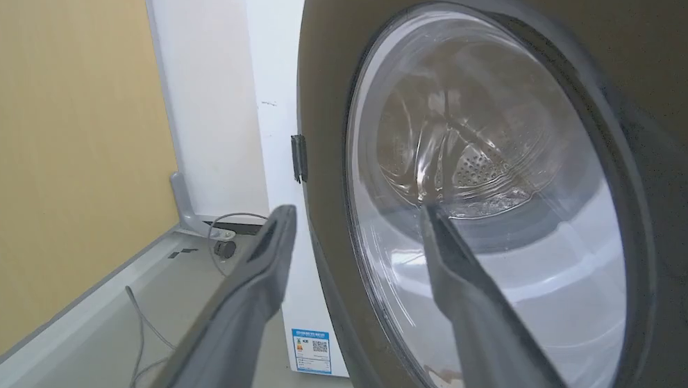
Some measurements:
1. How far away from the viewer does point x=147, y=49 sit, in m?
0.958 metres
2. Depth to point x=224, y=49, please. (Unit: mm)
960 millimetres
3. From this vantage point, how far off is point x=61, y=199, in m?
0.775 metres
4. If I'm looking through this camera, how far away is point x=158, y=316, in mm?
881 millimetres
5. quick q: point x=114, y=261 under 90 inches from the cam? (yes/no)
yes
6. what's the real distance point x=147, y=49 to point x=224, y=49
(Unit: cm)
21.2 centimetres
